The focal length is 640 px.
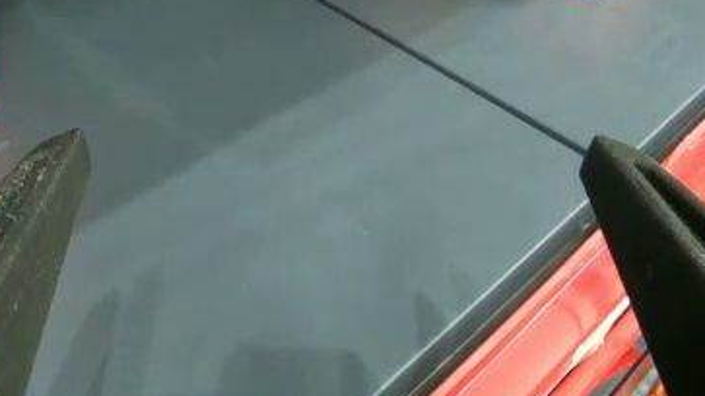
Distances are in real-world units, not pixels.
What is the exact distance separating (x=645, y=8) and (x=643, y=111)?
107mm

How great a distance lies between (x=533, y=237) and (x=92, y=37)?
0.28 metres

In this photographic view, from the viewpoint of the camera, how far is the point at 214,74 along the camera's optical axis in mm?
358

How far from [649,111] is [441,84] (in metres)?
0.12

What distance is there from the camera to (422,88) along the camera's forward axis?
0.36 metres

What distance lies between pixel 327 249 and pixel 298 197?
0.109ft

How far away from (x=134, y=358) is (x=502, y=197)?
183 mm

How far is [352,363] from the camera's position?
0.25 m

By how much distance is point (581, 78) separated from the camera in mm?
383

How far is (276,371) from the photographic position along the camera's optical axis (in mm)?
243

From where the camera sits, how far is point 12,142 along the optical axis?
1.036 feet

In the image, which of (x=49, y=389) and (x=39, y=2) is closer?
(x=49, y=389)

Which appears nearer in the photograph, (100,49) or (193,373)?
(193,373)

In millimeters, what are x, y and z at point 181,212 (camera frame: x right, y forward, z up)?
(-80, 290, -7)

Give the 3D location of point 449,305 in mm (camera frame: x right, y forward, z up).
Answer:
(39, 269, -45)

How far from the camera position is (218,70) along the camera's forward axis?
14.21 inches

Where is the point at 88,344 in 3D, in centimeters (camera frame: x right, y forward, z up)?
(-10.5, 24.2, -5.8)

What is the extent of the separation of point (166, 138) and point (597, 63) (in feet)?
0.84

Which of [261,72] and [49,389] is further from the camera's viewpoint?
[261,72]

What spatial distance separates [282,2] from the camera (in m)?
0.41

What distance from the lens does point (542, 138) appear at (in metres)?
0.34
